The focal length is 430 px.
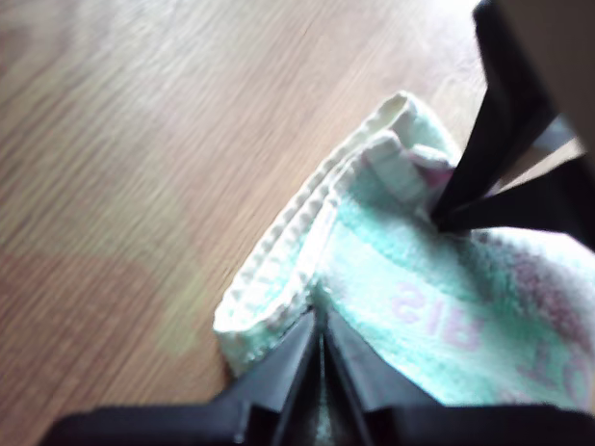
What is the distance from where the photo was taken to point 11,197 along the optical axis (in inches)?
5.53

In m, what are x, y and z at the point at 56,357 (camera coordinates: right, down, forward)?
(-0.068, 0.038, 0.125)

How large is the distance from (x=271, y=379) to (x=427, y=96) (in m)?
0.187

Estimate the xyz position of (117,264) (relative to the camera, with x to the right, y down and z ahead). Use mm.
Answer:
(-58, 13, 142)

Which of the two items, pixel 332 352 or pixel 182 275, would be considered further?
pixel 182 275

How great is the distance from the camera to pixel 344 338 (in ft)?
0.352

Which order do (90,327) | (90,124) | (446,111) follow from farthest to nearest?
1. (446,111)
2. (90,124)
3. (90,327)

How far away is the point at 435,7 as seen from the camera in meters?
0.271

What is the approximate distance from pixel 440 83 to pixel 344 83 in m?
0.061

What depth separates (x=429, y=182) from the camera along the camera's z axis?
16.4 cm

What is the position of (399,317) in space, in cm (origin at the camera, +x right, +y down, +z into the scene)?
(3.4, 3.1, 14.3)

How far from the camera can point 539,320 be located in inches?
5.98

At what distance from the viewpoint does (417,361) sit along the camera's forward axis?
13.7 centimetres

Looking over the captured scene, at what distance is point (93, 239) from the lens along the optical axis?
0.143 metres

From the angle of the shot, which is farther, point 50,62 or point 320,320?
point 50,62

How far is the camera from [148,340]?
135 mm

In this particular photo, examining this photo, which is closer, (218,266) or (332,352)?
(332,352)

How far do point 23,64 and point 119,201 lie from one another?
0.066 m

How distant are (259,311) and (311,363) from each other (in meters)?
0.032

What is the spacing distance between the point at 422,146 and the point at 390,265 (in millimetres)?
47

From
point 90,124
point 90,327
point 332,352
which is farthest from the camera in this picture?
point 90,124

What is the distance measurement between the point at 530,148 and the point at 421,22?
0.158 meters

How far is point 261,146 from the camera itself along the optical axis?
181mm
